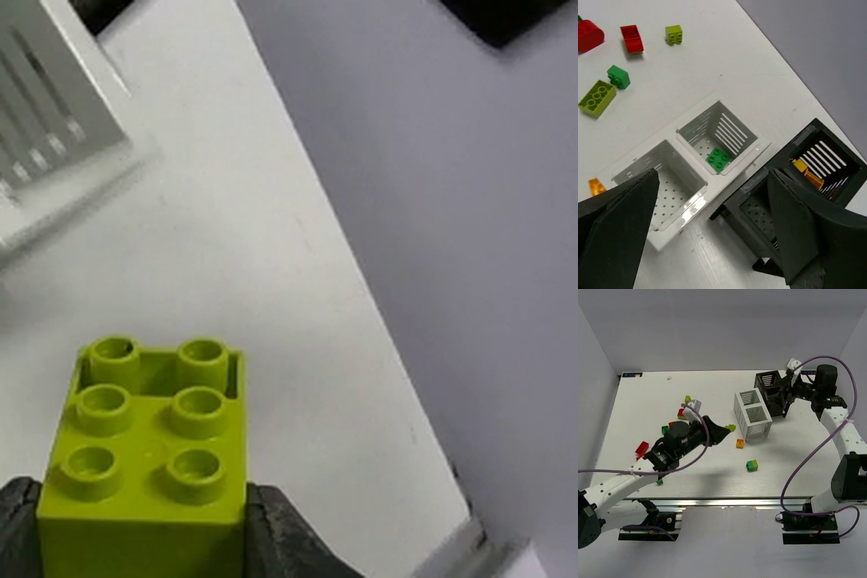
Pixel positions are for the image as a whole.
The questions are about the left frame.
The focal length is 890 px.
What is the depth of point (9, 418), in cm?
43.1
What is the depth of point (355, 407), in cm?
63.8
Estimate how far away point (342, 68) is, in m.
0.725
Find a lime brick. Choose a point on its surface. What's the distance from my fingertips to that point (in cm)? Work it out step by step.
Where the fingertips would meet: pixel (145, 503), depth ≈ 14.9 cm
Lime brick: pixel (143, 459), depth ≈ 14.1 cm
Forward = object depth − fingertip depth = 14.1 − 14.9 = -0.8 cm
Right of the fingertips ≈ 0.0 cm
Down from the fingertips ≈ -0.8 cm
Distance = √(forward² + right² + down²) = √((-0.8)² + 0.0² + (-0.8)²) = 1.1 cm
